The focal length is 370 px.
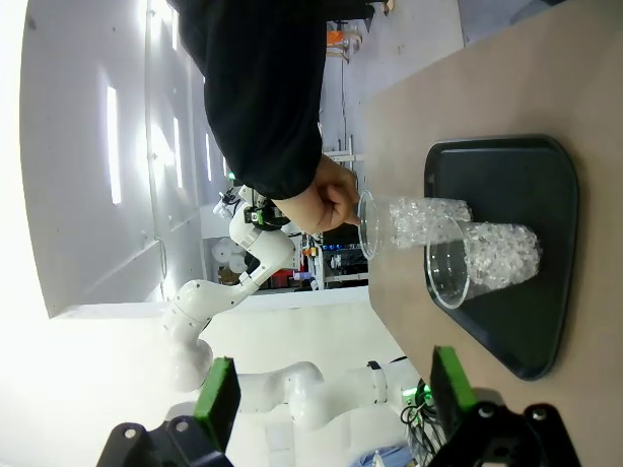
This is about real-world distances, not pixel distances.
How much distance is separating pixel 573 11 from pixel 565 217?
0.203m

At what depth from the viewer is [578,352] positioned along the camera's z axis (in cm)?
28.5

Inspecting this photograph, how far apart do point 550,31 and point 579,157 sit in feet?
0.443

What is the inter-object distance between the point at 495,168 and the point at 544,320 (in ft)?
0.623

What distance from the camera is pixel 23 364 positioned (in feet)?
3.334

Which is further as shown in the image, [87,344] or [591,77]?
[87,344]

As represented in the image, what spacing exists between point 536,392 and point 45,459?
1.680 metres

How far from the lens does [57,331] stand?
1.031 m

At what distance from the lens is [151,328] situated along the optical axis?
41.23 inches

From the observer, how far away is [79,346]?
3.388 ft

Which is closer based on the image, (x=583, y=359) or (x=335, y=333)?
(x=583, y=359)

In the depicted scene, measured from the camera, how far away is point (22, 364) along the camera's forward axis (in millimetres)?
1016

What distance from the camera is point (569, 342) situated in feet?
0.979

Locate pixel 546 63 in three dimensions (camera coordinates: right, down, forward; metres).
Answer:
(0.245, -0.179, 0.302)

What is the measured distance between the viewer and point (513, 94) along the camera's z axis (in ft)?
1.208

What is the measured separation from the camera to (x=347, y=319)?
109.5 centimetres

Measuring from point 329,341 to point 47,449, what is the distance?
4.039ft

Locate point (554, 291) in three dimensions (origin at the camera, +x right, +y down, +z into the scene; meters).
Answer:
(0.246, 0.056, 0.315)

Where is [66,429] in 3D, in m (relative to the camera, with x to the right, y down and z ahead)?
(-0.916, 0.729, 1.026)

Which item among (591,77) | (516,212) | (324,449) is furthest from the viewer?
(324,449)

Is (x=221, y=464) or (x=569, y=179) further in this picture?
(x=569, y=179)

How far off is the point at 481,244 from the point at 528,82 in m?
0.196

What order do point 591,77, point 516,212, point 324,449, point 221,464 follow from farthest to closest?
point 324,449
point 516,212
point 591,77
point 221,464
